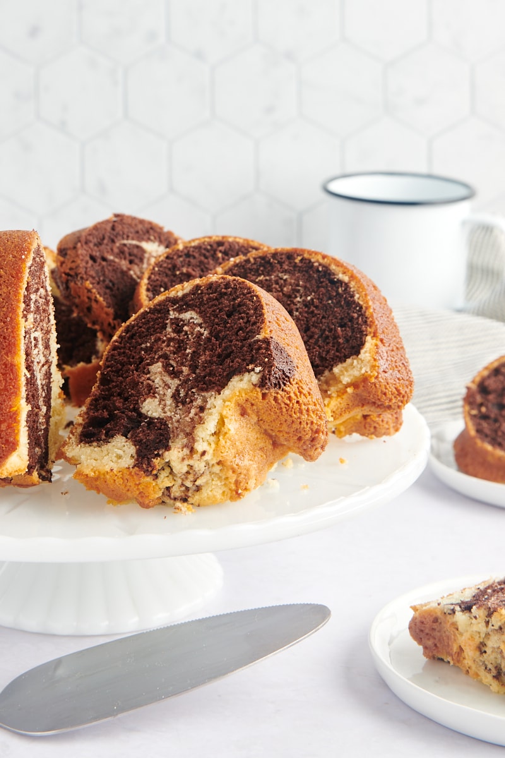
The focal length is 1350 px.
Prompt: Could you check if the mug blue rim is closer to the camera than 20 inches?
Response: No.

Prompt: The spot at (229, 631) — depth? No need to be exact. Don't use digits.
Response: Nineteen inches.

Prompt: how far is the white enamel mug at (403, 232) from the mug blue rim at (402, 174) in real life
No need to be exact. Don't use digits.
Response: Three inches.

